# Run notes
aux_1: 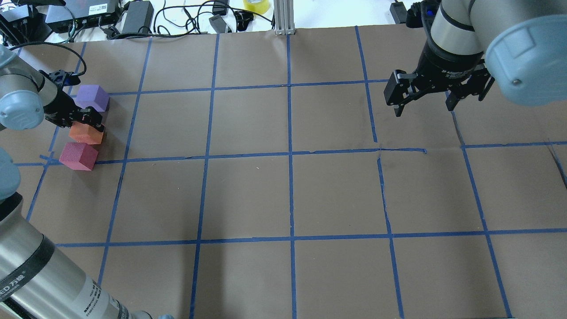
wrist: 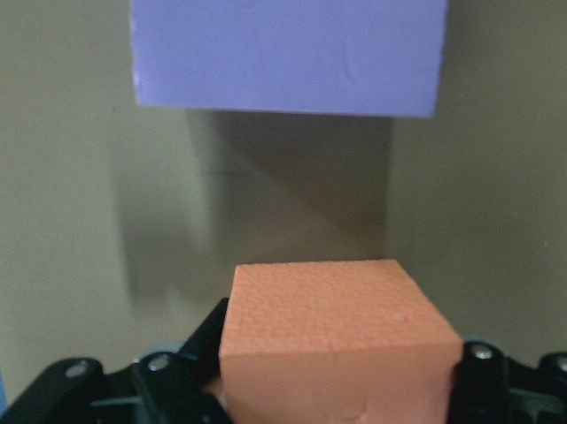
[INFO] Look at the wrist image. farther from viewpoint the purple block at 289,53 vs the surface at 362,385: The surface at 362,385
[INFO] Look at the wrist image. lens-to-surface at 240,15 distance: 82 mm
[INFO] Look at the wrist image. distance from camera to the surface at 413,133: 150 mm
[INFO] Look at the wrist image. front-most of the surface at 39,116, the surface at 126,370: The surface at 126,370
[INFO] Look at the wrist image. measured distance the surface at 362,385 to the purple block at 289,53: 84 mm
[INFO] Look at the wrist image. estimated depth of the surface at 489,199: 157 mm
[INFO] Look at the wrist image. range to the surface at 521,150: 154 mm
